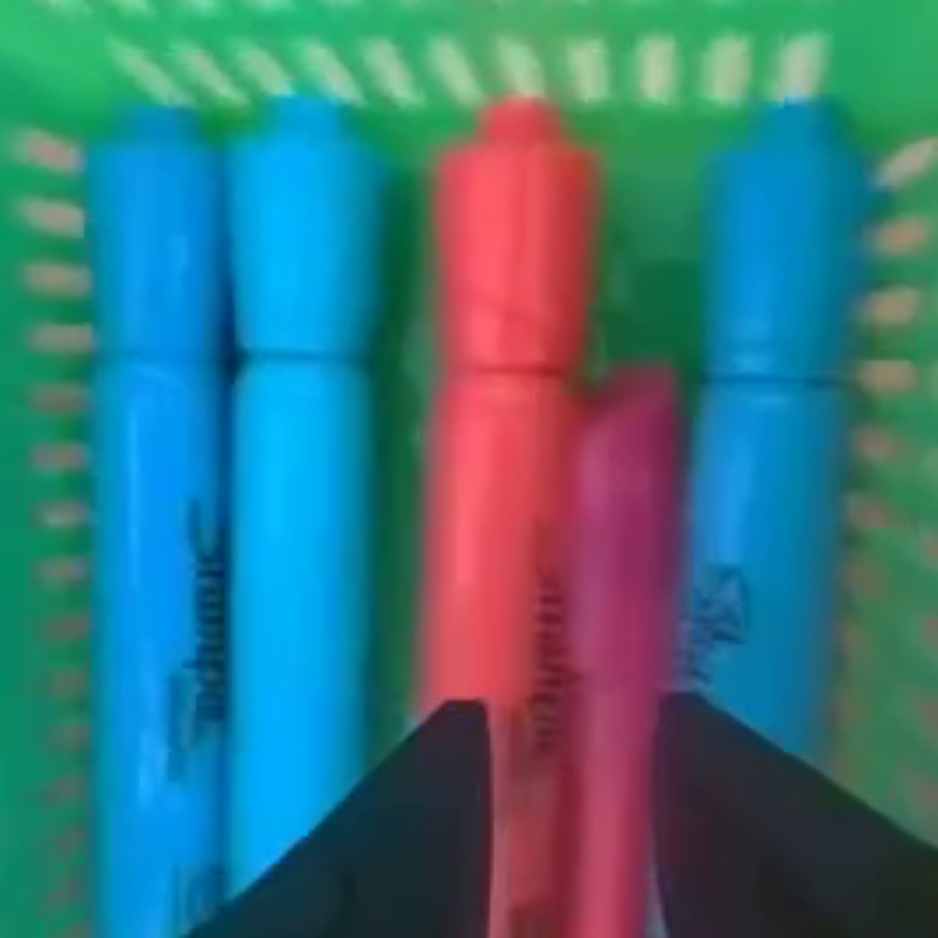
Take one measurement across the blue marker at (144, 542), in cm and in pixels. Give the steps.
Physical size ~ 1.6 cm
Endpoints: (96, 543), (226, 541)
Size in the image = sqrt((226 - 96)**2 + (543 - 541)**2) = 130 px
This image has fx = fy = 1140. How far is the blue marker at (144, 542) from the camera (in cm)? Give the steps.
Distance from the camera = focal length * physical size / size in the image = 1140 * 1.6 / 130 = 14.0 cm
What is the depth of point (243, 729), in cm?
14.0
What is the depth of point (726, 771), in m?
0.086
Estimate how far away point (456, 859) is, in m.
0.074
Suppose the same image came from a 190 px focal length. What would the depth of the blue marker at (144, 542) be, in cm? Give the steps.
Distance from the camera = focal length * physical size / size in the image = 190 * 1.6 / 130 = 2.3 cm
